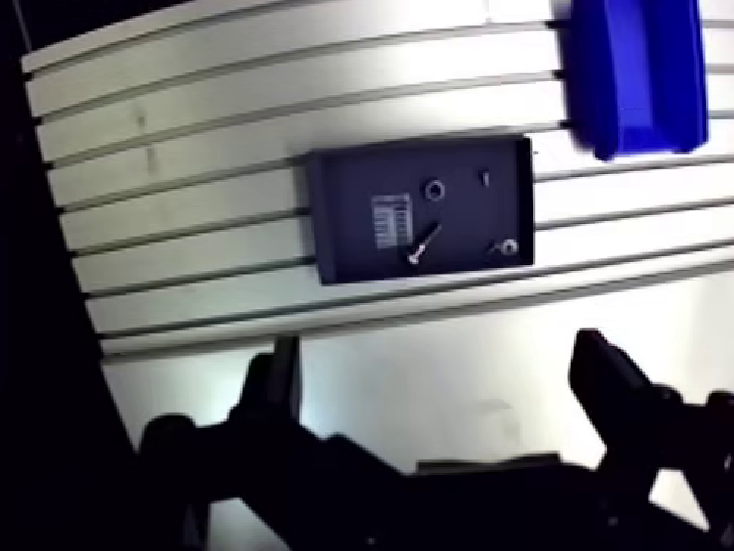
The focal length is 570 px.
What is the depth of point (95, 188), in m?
0.54
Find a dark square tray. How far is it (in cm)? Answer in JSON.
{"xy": [345, 198], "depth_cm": 53.2}
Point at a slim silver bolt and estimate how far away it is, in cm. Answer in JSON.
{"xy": [428, 242], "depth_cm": 53.7}
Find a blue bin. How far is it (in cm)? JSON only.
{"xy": [635, 75], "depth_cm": 48.0}
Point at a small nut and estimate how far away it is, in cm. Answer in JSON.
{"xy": [435, 191], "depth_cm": 52.4}
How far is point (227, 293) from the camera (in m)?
0.58
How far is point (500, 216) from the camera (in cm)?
53.2
